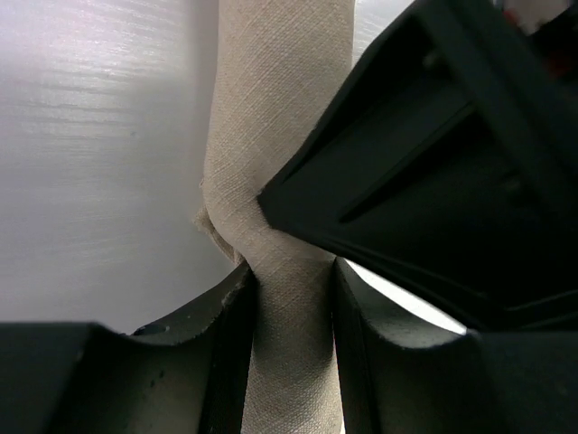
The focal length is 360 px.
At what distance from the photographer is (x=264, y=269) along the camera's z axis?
0.125 m

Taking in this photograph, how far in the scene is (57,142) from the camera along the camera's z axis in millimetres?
107

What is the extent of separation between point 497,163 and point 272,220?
6.9 cm

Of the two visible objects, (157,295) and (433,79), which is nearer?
(433,79)

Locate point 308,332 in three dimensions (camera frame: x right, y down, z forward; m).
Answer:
(0.005, 0.041, 0.127)

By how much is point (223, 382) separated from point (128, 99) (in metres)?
0.094

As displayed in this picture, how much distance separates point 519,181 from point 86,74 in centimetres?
12.2

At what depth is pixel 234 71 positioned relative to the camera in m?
0.124

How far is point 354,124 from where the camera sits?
9.1 cm

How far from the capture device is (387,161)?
0.085 meters

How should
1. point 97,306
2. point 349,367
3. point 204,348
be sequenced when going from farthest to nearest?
point 97,306
point 349,367
point 204,348

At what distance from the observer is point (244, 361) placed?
4.52 inches

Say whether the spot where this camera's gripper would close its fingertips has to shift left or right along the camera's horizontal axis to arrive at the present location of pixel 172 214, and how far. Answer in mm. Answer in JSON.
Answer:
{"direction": "left", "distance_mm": 43}

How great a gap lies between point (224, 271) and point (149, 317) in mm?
33

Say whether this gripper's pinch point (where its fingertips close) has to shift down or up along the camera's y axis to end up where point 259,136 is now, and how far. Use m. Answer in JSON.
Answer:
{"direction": "up", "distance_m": 0.047}

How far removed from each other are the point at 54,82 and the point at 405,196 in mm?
106

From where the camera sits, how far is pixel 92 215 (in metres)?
0.115

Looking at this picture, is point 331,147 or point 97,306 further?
point 97,306

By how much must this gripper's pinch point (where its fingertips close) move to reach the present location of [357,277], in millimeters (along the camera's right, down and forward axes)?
(23, 1, -29)

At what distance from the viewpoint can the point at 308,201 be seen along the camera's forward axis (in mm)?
104

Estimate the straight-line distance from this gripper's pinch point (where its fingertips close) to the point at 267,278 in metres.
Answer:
0.026

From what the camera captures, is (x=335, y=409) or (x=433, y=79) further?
(x=335, y=409)

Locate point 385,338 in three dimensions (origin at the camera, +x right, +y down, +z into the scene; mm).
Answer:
(17, 22, 66)

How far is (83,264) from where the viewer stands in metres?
0.115

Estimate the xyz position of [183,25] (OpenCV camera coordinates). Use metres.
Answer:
(-0.039, -0.069, 0.125)

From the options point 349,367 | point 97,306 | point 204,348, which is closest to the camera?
point 204,348
